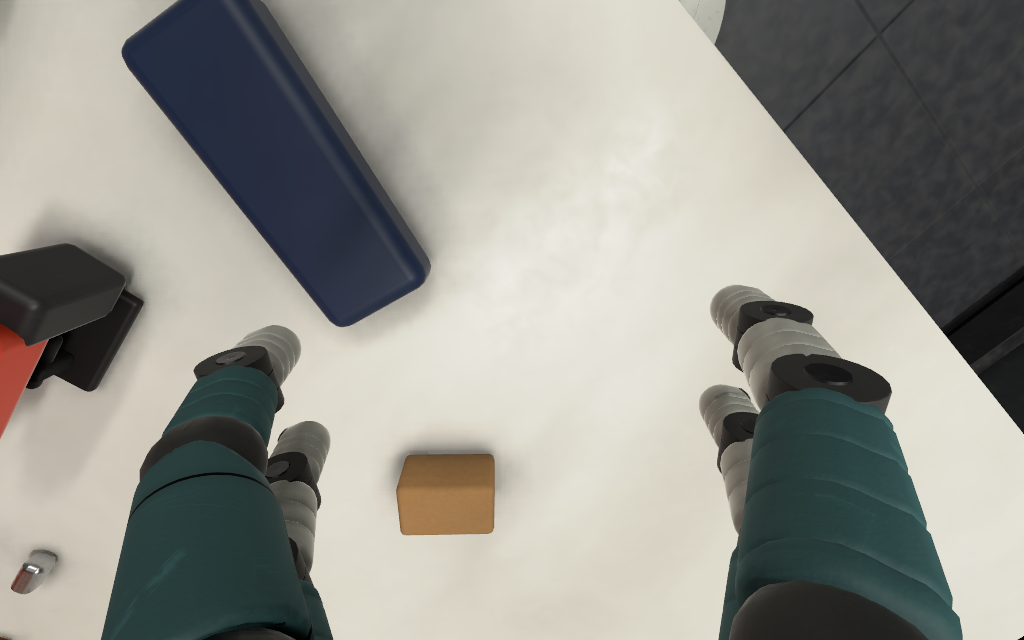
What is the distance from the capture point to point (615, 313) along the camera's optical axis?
1.155ft

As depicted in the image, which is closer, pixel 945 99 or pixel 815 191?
pixel 815 191

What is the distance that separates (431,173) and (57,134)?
0.264 metres

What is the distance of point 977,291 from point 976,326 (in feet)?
0.419

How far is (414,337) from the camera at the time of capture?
0.353 metres

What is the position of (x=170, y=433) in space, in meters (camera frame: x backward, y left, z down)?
(-0.072, 0.062, 0.021)

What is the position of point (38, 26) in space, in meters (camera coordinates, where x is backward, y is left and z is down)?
(-0.258, 0.309, -0.191)

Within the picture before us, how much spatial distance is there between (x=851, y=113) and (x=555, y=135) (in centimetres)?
119.9

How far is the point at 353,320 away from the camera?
0.297m

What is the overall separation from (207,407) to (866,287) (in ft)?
1.535

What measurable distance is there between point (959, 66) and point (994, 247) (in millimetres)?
562

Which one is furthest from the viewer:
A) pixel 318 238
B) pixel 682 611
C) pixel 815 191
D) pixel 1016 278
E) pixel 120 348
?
pixel 1016 278

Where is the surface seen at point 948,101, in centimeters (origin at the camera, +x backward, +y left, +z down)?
(-103.3, -114.0, -57.0)

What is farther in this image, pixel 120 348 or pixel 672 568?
pixel 672 568

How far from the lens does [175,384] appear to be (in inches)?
14.20

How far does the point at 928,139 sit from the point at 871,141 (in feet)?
0.517

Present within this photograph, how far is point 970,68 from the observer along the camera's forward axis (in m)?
1.006

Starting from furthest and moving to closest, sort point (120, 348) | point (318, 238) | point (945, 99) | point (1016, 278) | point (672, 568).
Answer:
point (1016, 278) > point (945, 99) > point (672, 568) > point (120, 348) > point (318, 238)

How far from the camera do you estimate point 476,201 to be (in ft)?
1.020

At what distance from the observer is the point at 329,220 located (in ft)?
0.871

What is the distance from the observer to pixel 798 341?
0.085m

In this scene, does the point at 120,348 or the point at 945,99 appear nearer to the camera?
the point at 120,348

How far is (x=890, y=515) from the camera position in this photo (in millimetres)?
45
